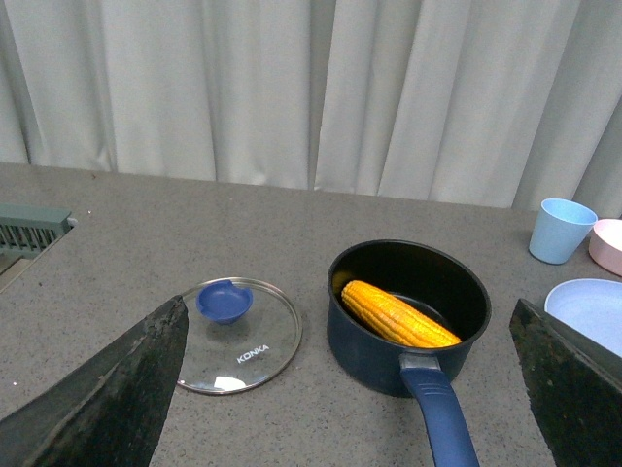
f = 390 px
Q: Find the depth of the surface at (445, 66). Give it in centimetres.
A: 60.6
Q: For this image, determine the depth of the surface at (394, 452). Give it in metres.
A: 0.341
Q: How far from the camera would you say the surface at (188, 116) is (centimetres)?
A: 69.8
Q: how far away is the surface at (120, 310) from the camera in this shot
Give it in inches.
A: 18.4
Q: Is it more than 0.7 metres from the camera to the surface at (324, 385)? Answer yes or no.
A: no
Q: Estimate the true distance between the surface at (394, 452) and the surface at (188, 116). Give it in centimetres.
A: 61.9
